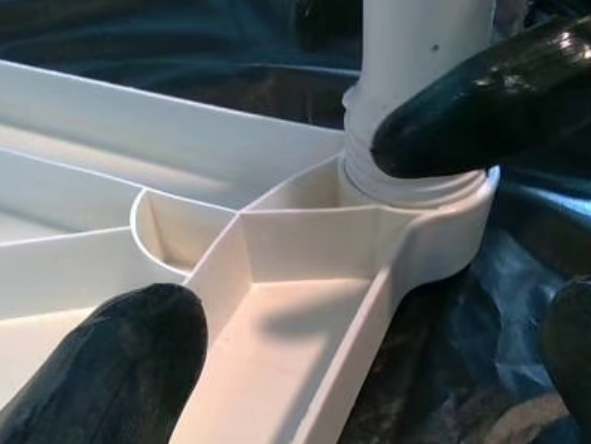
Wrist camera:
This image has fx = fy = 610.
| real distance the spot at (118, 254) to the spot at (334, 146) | 7.9 centimeters |
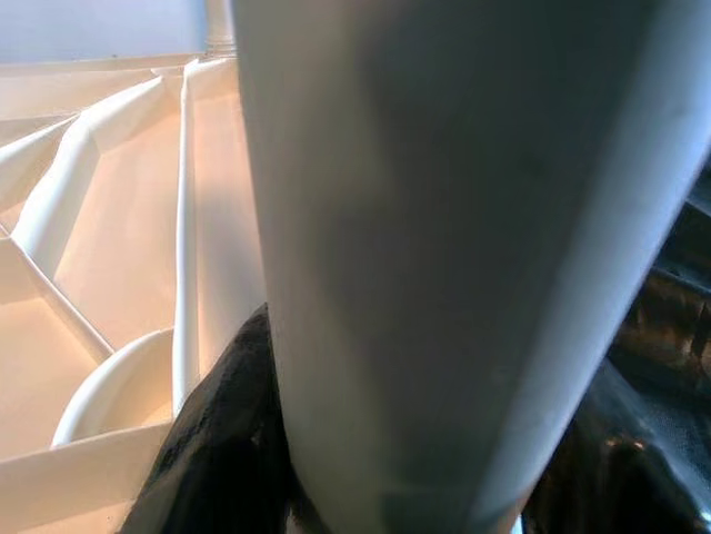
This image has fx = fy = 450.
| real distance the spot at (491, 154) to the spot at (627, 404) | 4.1 centimeters |
